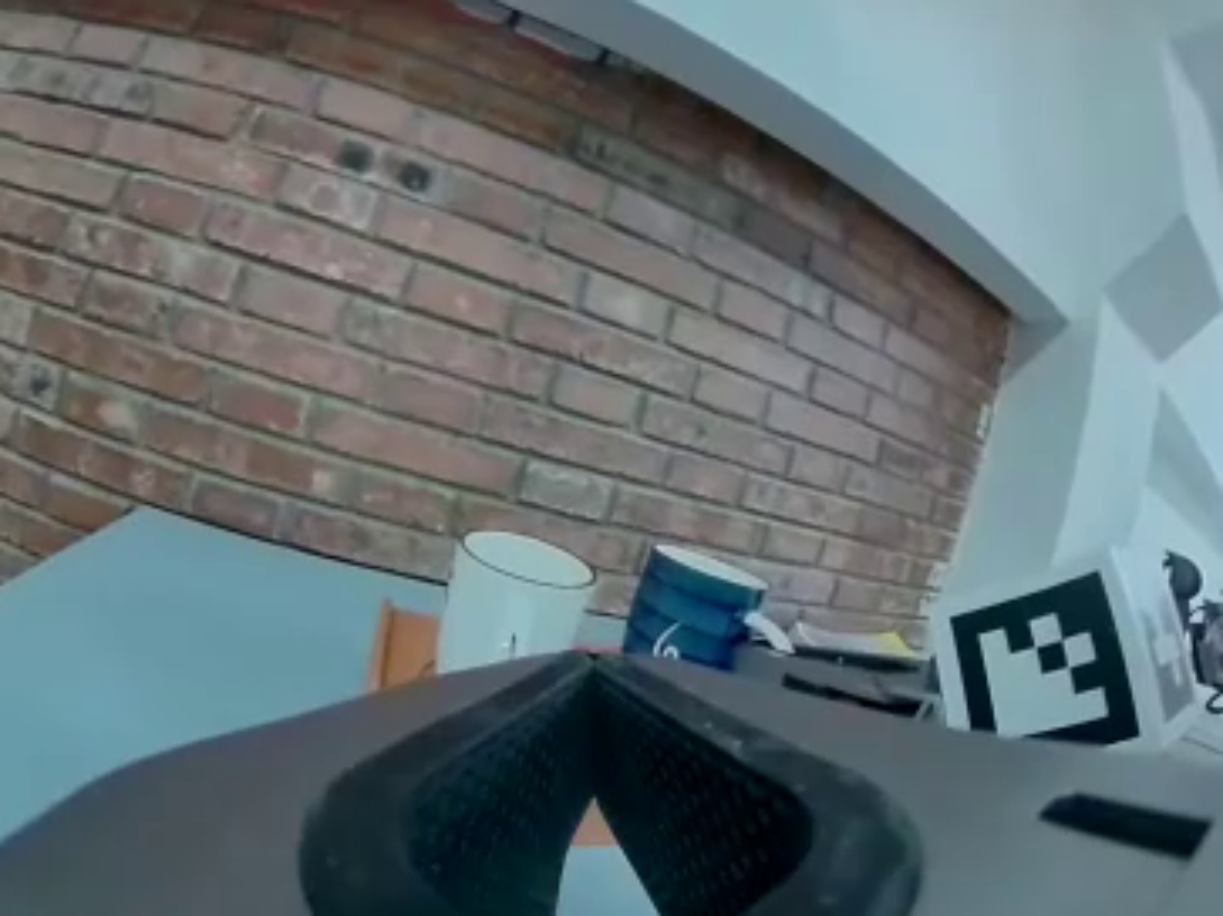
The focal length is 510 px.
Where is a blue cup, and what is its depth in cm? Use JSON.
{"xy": [692, 611], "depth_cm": 25.3}
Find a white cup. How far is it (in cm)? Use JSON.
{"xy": [520, 594], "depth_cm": 22.6}
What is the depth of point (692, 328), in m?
0.626
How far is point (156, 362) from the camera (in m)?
0.458
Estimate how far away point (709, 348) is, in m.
0.635
